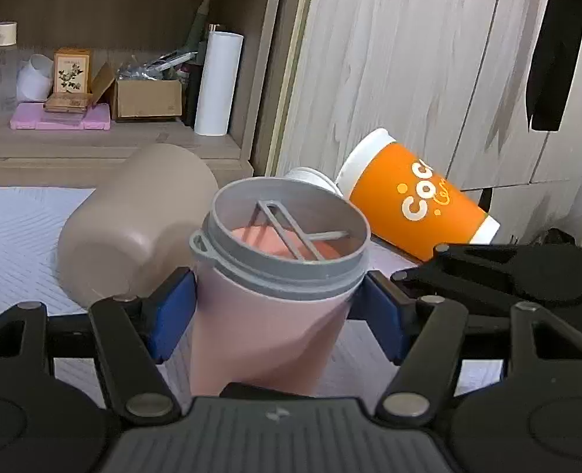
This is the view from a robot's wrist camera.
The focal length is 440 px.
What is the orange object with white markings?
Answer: An orange container, lying on its side
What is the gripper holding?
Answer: It is holding a pale pink cup-like object with a grey rim.
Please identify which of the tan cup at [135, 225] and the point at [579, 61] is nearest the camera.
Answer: It looks like the tan cup at [135, 225] is nearer.
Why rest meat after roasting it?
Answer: So it keeps its juices
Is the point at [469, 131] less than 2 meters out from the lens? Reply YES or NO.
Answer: YES
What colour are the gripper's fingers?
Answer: Black
